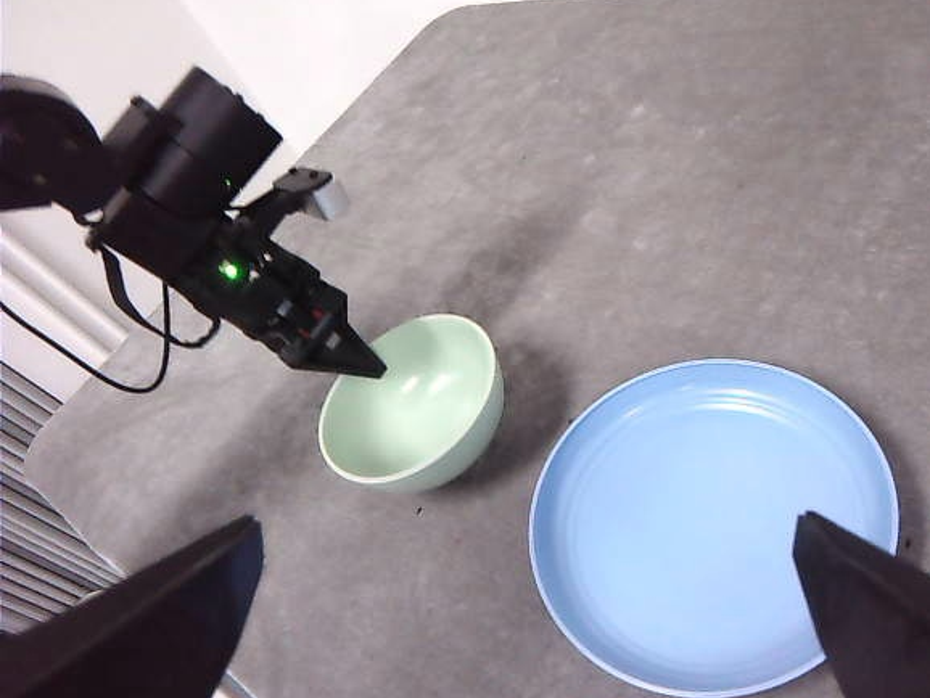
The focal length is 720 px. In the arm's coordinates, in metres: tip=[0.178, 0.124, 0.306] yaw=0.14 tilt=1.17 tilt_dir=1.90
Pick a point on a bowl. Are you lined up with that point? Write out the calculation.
Bowl: at (412, 401)
Where the gripper would land if it went straight down: below the picture
Error right in the picture ≈ -0.199 m
Error up in the picture ≈ 0.284 m
Picture right, in the arm's axes = (cos(yaw), sin(yaw)) = (cos(0.14), sin(0.14)) = (0.990, 0.140)
Picture up, in the arm's axes = (-sin(yaw), cos(yaw)) = (-0.140, 0.990)
Move = error right × picture right + error up × picture up = -0.199 × (0.990, 0.140) + 0.284 × (-0.140, 0.990) = (-0.237, 0.253) m
Target = tip + move = (0.178, 0.124) + (-0.237, 0.253) = (-0.059, 0.377) m
Length of the move = √((-0.237)² + 0.253²) = 0.347 m
Lined up (within 0.02 m)? 0.347 ≥ 0.02, so no
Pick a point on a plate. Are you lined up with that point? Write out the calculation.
Plate: at (716, 526)
Where the gripper would land if it went straight down: below the picture
Error right in the picture ≈ -0.005 m
Error up in the picture ≈ 0.151 m
Picture right, in the arm's axes = (cos(yaw), sin(yaw)) = (cos(0.14), sin(0.14)) = (0.990, 0.140)
Picture up, in the arm's axes = (-sin(yaw), cos(yaw)) = (-0.140, 0.990)
Move = error right × picture right + error up × picture up = -0.005 × (0.990, 0.140) + 0.151 × (-0.140, 0.990) = (-0.026, 0.149) m
Target = tip + move = (0.178, 0.124) + (-0.026, 0.149) = (0.152, 0.273) m
Length of the move = √((-0.026)² + 0.149²) = 0.151 m
Lined up (within 0.02 m)? 0.151 ≥ 0.02, so no
